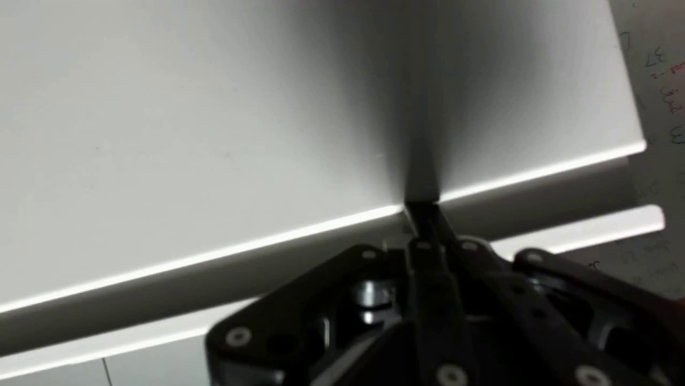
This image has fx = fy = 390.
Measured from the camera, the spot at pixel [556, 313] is 9 cm away.
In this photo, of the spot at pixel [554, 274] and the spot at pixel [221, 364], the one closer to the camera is the spot at pixel [221, 364].
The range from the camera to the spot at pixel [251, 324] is 9 cm.
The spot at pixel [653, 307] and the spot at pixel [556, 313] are 3 cm apart.
